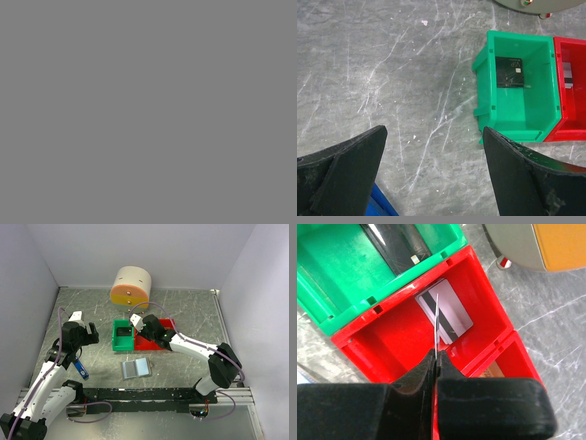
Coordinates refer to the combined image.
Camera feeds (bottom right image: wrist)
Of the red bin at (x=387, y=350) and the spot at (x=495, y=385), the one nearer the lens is the spot at (x=495, y=385).
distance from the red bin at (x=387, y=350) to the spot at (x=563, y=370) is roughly 15.3in
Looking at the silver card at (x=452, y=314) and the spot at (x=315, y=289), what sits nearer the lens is the spot at (x=315, y=289).
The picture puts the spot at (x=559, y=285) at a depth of 15.0in.
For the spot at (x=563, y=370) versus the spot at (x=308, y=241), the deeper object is the spot at (x=563, y=370).
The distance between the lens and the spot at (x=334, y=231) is 8.3in.
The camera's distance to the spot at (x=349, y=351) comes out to 7.4in.
